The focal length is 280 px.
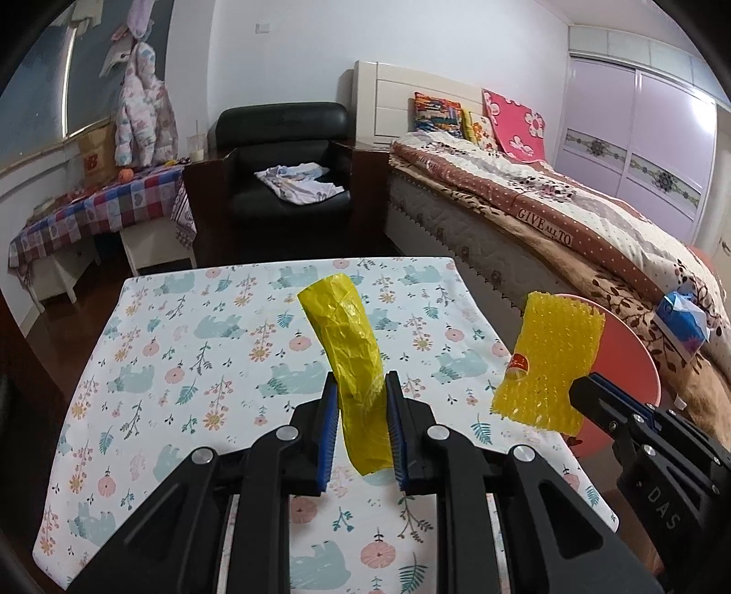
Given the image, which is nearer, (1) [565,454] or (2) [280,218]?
(1) [565,454]

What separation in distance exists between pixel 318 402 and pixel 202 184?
1192mm

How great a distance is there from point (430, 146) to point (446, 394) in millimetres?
1296

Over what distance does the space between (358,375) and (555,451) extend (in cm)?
21.5

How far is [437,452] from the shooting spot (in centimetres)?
7.2

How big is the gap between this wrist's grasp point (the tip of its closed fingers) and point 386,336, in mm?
174

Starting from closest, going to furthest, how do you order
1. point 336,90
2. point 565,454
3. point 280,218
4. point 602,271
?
point 565,454 < point 602,271 < point 280,218 < point 336,90

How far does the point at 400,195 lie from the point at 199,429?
1207 mm

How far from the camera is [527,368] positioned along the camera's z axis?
14.0 centimetres

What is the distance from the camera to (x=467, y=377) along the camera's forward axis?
0.27 metres

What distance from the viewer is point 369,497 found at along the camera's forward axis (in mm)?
170

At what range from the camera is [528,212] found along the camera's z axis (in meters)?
0.64

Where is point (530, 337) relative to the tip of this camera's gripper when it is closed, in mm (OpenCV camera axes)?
(98, -19, 14)

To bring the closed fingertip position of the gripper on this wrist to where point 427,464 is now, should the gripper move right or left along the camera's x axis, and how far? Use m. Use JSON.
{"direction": "right", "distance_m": 0.018}

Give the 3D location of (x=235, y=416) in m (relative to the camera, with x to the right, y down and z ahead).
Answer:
(-0.110, 0.091, 0.212)

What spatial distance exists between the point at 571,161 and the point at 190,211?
132.03 inches

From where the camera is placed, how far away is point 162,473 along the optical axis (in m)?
0.15

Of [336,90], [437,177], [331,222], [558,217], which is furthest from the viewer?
[336,90]

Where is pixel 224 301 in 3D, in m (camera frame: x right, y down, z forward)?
(-0.177, -0.011, 0.327)

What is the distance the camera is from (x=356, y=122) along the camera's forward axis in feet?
4.84

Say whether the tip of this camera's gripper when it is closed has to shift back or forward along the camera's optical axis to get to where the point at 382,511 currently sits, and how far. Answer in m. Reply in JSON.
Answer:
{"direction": "forward", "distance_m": 0.031}

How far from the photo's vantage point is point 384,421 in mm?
112

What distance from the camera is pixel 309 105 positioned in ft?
4.45

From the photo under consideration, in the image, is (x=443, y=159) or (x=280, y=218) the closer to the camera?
(x=443, y=159)

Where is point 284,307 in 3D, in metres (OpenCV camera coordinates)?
(-0.094, -0.004, 0.327)

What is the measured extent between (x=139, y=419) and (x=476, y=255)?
88.4cm
